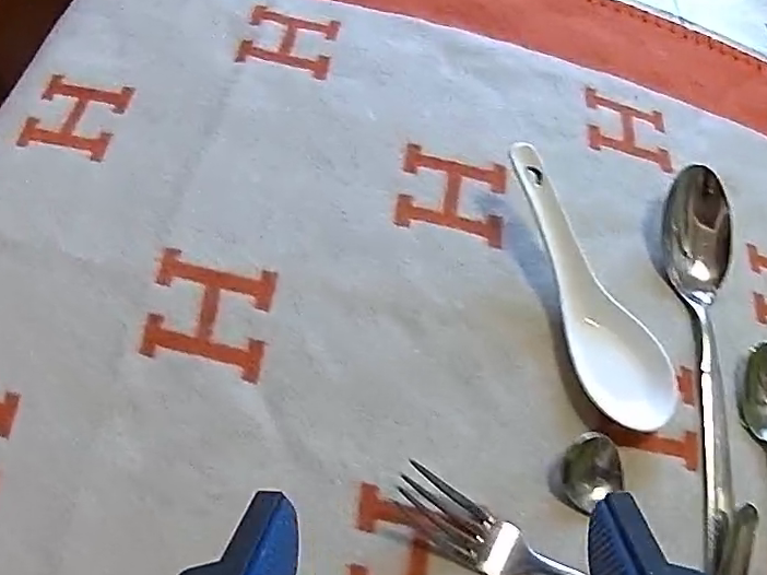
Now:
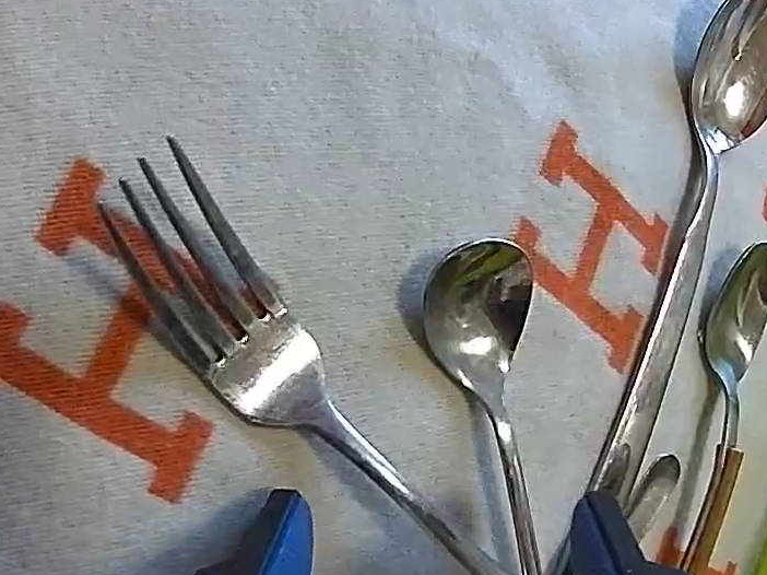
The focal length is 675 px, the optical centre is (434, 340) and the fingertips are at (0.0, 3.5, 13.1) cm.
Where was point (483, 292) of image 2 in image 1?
[590, 466]
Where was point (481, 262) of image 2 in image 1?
[582, 452]
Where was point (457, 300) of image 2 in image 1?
[578, 476]
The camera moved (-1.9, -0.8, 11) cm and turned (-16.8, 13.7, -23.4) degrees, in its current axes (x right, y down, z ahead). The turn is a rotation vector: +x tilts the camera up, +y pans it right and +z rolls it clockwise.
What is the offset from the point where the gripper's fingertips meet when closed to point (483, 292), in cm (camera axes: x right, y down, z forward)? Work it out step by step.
Same point in image 1: (590, 466)
Lens distortion: small
Without the rotation = (590, 466) rotated by (16.8, -13.7, 23.4) degrees = (407, 288)
Disparity in x = 407 - 483 = -76 px
Pixels from centre = 407 - 434 = -27 px
Depth = (focal length × move right - pixels from centre × move ahead) / disparity = (675 × (-1.9) - (-27) × 11) / (-76) = (-1282.5 - (-297)) / (-76) = -985.5 / (-76) = 13.0 cm
Right of the camera = (x - centre x) × depth / focal length = (483 - 434) × 13.0 / 675 = 0.9 cm
Down from the camera = (y - centre y) × depth / focal length = (292 - 340) × 13.0 / 675 = -0.9 cm
Offset = (right, down, depth) - fingertips = (0.9, -0.9, 13.0) - (0.0, 3.5, 13.1) = (0.9, -4.4, -0.1) cm
Between the fingers? no
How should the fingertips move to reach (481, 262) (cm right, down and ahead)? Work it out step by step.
Same point in image 1: (582, 452)
Lens distortion: small
Without the rotation = (582, 452) rotated by (16.8, -13.7, 23.4) degrees = (406, 273)
Disparity in x = 406 - 481 = -75 px
Pixels from centre = 406 - 434 = -28 px
Depth = (focal length × move right - pixels from centre × move ahead) / disparity = (675 × (-1.9) - (-28) × 11) / (-75) = (-1282.5 - (-308)) / (-75) = -974.5 / (-75) = 13.0 cm
Right of the camera = (x - centre x) × depth / focal length = (481 - 434) × 13.0 / 675 = 0.9 cm
Down from the camera = (y - centre y) × depth / focal length = (262 - 340) × 13.0 / 675 = -1.5 cm
Offset = (right, down, depth) - fingertips = (0.9, -1.5, 13.0) - (0.0, 3.5, 13.1) = (0.9, -5.0, -0.1) cm
Between the fingers? no
